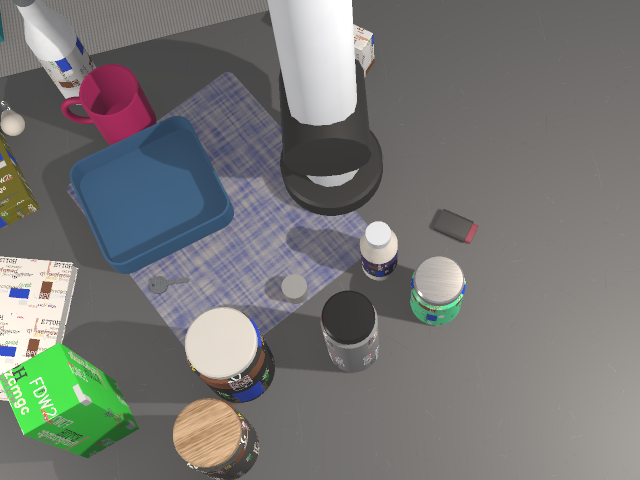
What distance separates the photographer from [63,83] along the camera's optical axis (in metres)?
1.222

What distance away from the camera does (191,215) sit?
3.940 feet

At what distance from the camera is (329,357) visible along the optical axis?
112.4 cm

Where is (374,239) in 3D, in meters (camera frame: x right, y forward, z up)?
(0.064, 1.054, 0.001)

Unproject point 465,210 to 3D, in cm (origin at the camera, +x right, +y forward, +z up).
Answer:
(19.0, 117.7, 3.8)

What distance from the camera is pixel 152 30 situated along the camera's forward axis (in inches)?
95.60

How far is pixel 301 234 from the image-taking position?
3.881ft

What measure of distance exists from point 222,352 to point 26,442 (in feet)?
1.036

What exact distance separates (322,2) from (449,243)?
0.457 metres

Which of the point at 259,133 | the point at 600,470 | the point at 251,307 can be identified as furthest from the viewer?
the point at 259,133

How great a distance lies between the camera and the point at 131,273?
46.56 inches

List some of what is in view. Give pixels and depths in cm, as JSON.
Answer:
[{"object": "jar", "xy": [215, 439], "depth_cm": 96.7}, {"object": "mug", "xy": [111, 98], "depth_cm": 125.0}]

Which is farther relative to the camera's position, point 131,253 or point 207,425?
point 131,253

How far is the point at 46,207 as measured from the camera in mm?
1225

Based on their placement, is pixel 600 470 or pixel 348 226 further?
pixel 348 226

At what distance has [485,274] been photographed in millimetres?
1145

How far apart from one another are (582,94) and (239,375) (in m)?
0.607

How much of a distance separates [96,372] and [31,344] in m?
0.141
